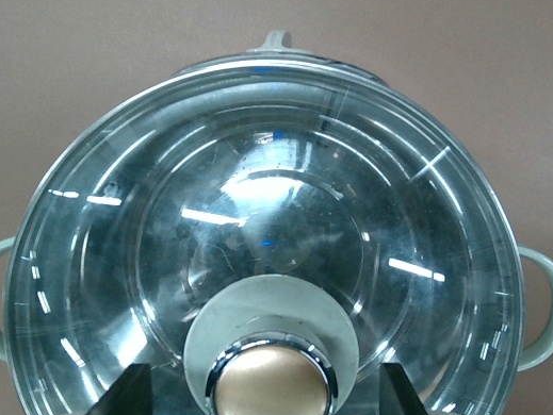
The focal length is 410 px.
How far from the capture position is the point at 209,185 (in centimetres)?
20.2

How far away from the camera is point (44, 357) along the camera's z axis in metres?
0.200

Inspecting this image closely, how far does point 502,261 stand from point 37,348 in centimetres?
22.3

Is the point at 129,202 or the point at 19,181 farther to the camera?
the point at 19,181

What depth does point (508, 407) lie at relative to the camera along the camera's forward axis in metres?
0.337

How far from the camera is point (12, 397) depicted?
0.347 meters

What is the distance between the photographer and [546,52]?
0.993 feet

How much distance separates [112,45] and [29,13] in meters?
0.062

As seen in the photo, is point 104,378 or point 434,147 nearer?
point 434,147

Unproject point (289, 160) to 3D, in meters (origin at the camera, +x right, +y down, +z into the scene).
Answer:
(0.006, -0.023, 0.198)

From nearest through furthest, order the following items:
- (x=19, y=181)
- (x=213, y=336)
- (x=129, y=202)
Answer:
(x=213, y=336) < (x=129, y=202) < (x=19, y=181)

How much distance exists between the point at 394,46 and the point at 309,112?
163 mm

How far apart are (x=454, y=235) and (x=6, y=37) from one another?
33.4 centimetres

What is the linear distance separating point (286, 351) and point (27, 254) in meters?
0.135

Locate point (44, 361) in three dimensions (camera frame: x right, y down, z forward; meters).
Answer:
(-0.112, 0.074, 0.200)

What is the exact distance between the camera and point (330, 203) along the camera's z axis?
20.3 cm

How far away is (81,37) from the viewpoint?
0.308 metres

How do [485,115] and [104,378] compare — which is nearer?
[104,378]

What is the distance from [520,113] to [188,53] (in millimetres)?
255

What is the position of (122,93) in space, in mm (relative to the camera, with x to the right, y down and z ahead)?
(-115, -85, 313)

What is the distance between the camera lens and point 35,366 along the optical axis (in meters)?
0.198

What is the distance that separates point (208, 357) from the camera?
0.149 metres

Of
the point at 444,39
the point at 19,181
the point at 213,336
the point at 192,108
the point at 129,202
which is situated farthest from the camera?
the point at 19,181
